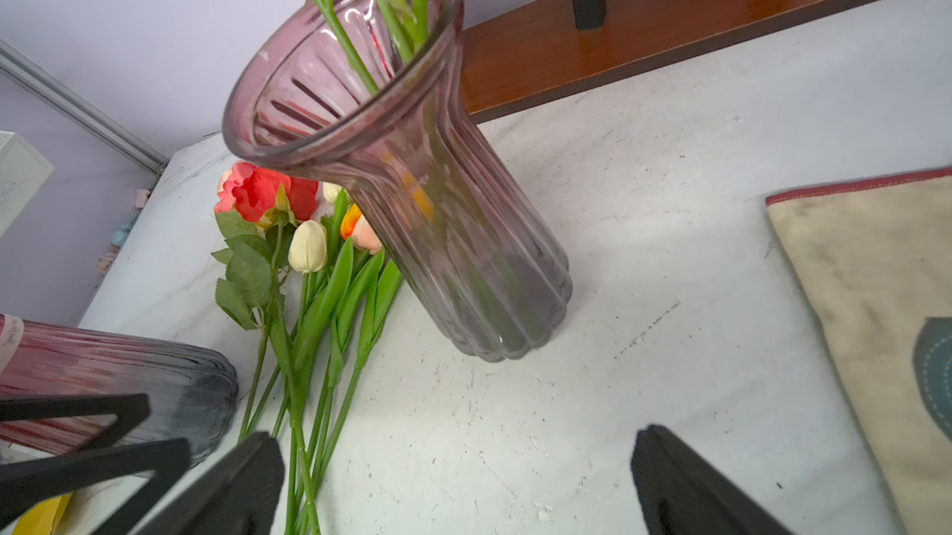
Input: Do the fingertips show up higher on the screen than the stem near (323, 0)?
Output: No
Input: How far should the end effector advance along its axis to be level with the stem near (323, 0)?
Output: ~11.5 cm
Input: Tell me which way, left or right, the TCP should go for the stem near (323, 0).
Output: Left
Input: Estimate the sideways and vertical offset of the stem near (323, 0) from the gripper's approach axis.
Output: 5.5 cm left; 9.9 cm up
